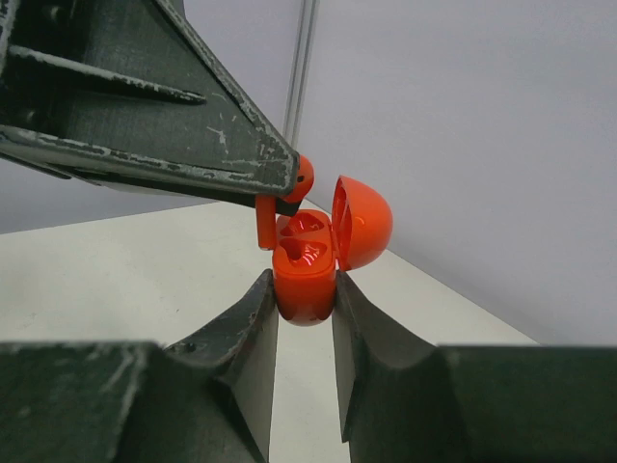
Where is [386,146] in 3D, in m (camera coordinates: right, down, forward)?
(0.152, -0.176, 0.749)

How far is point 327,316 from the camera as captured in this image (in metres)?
0.124

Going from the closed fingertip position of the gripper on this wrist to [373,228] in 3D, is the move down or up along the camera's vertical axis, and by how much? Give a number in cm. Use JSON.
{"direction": "up", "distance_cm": 1.9}

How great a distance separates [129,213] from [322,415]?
602 mm

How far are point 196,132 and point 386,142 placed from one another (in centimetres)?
68.3

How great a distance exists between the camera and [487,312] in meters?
0.622

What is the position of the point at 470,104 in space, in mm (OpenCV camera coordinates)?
(264, -212, 611)

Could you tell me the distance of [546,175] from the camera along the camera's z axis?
54.6 cm

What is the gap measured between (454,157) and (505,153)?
8.6 cm

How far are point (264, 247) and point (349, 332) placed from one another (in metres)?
0.045

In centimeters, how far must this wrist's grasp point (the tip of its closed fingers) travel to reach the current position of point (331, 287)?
3.3

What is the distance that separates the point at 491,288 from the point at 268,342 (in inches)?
24.60

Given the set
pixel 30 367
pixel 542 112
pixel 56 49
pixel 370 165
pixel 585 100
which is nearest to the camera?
pixel 30 367

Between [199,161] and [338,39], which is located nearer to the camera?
[199,161]

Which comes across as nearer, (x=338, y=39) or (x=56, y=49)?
(x=56, y=49)

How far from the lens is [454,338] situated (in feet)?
1.793

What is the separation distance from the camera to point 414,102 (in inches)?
27.03

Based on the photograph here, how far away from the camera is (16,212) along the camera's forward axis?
0.654m

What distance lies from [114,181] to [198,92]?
0.151ft

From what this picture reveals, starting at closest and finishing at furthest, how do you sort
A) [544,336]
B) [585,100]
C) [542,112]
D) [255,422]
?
[255,422]
[585,100]
[542,112]
[544,336]

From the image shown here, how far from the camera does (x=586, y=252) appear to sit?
52.4 centimetres

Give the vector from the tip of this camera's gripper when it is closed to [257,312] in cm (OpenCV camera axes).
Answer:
(-1.2, 0.3, -5.0)

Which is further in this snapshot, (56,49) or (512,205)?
(512,205)

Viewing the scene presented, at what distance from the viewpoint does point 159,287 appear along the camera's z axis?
0.529 metres

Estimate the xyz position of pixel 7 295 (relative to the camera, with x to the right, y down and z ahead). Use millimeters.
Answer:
(-379, 77, 464)

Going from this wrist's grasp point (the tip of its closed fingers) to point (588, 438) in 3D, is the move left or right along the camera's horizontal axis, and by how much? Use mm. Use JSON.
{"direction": "right", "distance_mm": 24}

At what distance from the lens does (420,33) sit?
654mm
